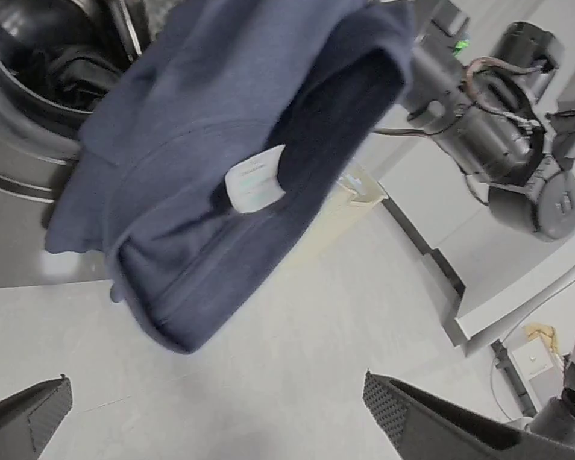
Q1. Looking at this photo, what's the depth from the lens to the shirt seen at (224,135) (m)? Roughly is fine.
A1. 0.14 m, roughly.

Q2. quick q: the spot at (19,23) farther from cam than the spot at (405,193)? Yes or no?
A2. no

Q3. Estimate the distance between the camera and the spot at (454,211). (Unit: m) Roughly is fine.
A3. Looks like 2.38 m.

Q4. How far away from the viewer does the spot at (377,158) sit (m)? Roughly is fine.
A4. Roughly 2.40 m from the viewpoint.

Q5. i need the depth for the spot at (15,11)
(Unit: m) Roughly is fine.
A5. Estimated at 0.30 m.

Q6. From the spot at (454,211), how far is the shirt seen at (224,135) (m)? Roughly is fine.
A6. ~2.61 m

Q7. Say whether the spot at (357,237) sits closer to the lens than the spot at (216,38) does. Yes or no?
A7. no

